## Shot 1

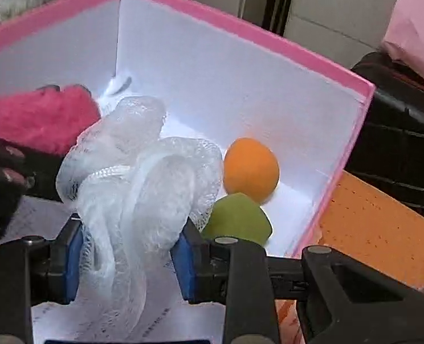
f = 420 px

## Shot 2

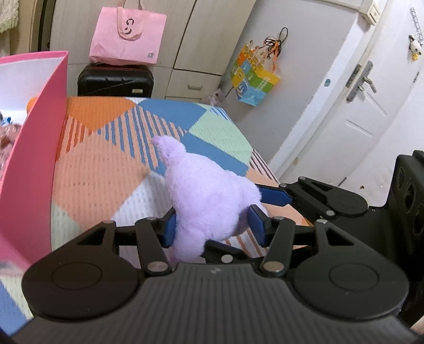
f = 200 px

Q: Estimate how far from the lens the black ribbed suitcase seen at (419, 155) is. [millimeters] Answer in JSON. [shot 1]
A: {"result_mm": 758}
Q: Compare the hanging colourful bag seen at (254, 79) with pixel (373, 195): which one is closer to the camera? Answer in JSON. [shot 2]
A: {"result": "hanging colourful bag seen at (254, 79)"}
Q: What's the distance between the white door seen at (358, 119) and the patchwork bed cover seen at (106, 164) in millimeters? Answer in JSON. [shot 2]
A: {"result_mm": 1102}
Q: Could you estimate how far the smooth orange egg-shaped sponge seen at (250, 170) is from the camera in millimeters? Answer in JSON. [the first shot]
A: {"result_mm": 298}
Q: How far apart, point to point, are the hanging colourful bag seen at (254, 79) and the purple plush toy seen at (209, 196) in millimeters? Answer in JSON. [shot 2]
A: {"result_mm": 790}
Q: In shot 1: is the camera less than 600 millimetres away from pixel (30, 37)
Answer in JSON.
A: {"result": true}
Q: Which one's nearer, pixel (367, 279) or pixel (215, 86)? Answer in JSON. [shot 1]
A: {"result": "pixel (367, 279)"}
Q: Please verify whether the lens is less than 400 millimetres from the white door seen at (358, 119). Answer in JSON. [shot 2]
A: {"result": false}
